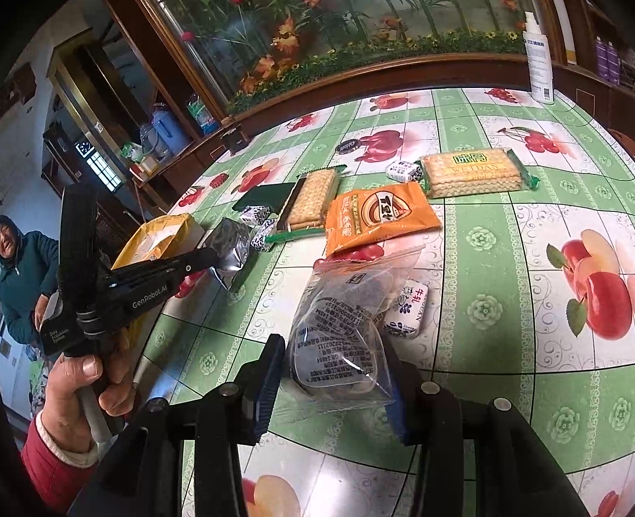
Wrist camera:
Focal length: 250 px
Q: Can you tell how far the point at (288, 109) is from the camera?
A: 113.2 cm.
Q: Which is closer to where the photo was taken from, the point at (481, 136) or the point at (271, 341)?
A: The point at (271, 341).
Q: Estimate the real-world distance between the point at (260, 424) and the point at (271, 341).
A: 4.3 cm.
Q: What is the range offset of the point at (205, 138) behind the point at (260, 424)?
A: 125.1 cm.
